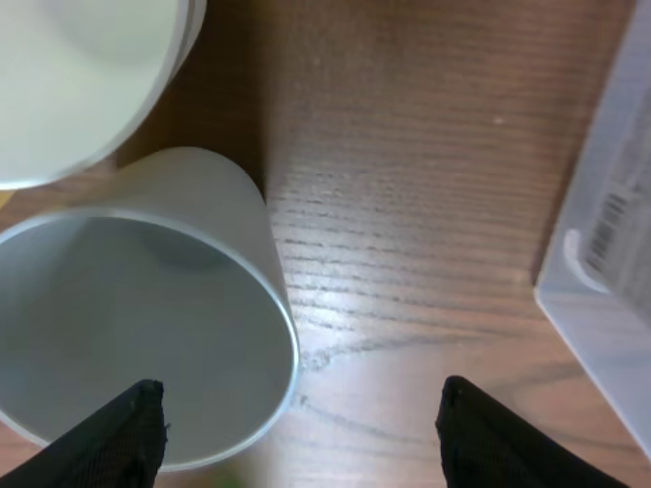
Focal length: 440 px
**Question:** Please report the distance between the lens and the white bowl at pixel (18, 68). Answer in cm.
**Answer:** 10.4 cm

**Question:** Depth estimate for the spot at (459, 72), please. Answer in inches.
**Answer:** 6.2 in

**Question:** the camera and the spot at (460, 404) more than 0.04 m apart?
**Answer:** Yes

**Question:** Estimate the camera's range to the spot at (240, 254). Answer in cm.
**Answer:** 8.7 cm

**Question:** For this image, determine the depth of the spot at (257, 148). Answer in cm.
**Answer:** 16.1 cm

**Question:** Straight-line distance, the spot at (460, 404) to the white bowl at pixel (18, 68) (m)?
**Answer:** 0.129 m

